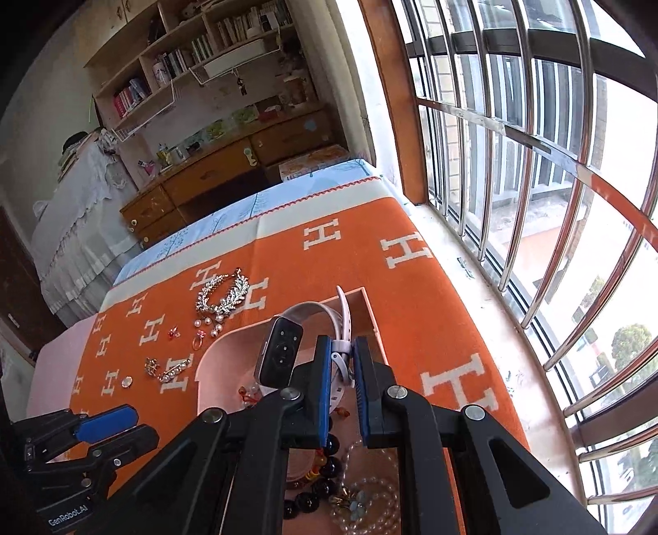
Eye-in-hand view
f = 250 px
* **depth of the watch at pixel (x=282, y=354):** 12.4 centimeters
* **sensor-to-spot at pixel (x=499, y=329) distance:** 49.6 centimeters
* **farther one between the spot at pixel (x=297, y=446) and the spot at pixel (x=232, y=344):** the spot at pixel (x=232, y=344)
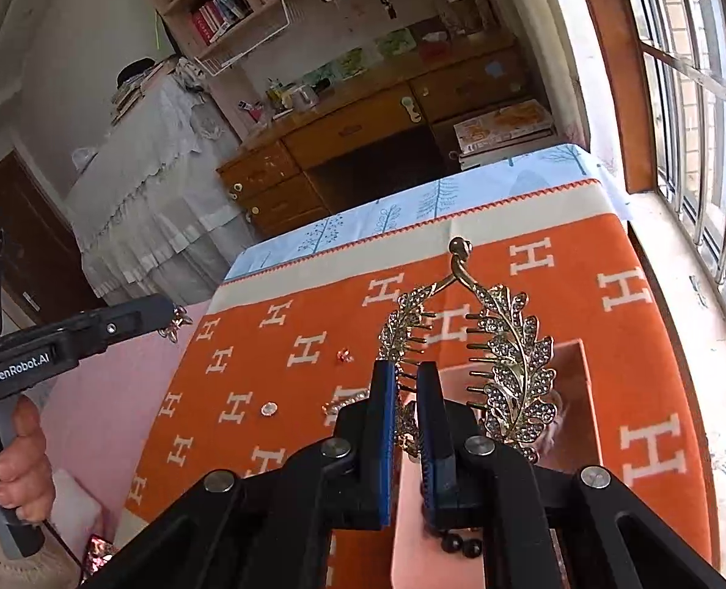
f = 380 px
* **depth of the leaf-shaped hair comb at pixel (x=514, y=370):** 13.9 centimeters
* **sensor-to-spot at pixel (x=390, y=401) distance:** 9.8 centimeters
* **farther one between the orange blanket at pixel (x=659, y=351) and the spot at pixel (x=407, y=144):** the spot at pixel (x=407, y=144)
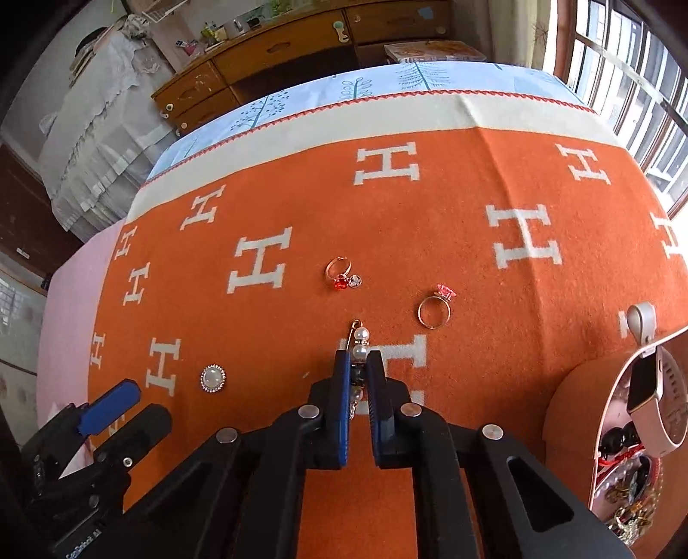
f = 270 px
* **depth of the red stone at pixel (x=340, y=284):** 14.6 centimeters
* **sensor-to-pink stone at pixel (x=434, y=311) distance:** 13.2 centimeters
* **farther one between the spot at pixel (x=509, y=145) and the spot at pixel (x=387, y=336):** the spot at pixel (x=509, y=145)
